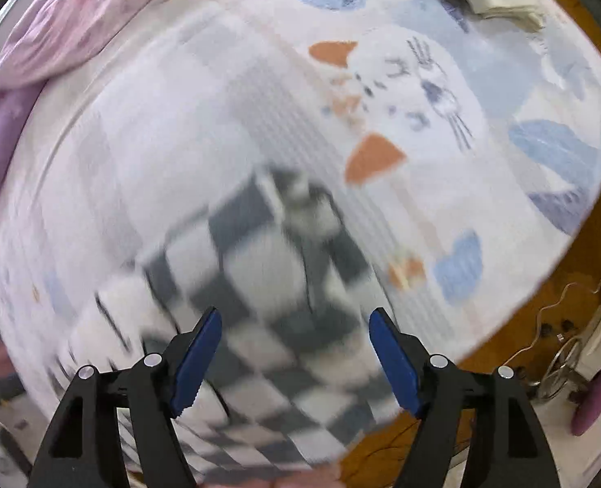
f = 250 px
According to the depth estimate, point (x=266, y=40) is 19.3 centimeters from the camera.
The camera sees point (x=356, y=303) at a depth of 19.4 centimeters.
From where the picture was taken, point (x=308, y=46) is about 19.0 centimeters away.
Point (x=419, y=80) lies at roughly 18.1 centimeters from the camera.
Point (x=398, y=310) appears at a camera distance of 19.8 centimeters.
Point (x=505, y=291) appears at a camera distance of 18.5 centimeters.
